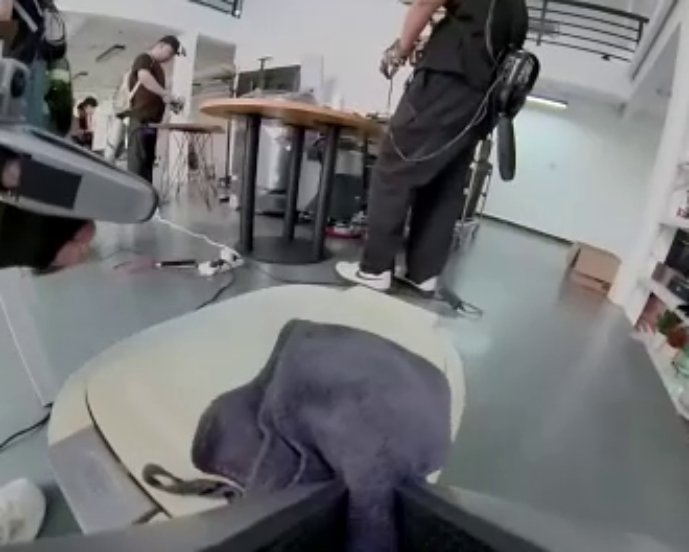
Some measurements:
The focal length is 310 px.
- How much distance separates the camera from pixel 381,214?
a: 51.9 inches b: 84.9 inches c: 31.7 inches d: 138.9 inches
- a
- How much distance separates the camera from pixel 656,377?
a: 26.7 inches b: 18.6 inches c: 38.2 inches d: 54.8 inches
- c
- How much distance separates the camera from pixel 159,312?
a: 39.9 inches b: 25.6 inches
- a
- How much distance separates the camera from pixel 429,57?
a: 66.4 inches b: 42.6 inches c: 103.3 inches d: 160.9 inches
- b
